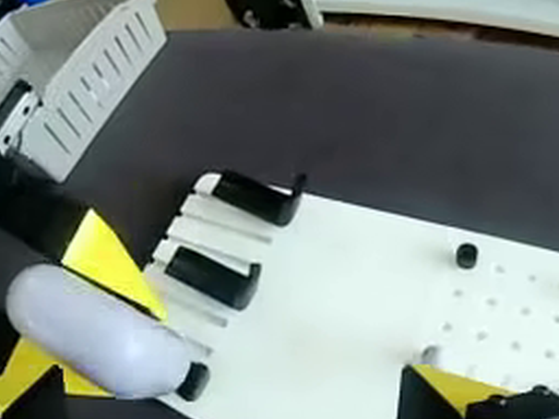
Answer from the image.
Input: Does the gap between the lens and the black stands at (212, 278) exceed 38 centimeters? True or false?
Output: False.
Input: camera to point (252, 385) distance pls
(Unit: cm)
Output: The depth is 24.3 centimeters.
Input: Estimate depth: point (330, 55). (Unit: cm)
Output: Roughly 38.9 centimeters.
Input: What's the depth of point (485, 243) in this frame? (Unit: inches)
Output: Maybe 9.7 inches.
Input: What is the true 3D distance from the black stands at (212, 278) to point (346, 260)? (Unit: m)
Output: It comes to 0.078 meters.
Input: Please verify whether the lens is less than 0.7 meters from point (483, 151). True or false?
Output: True.
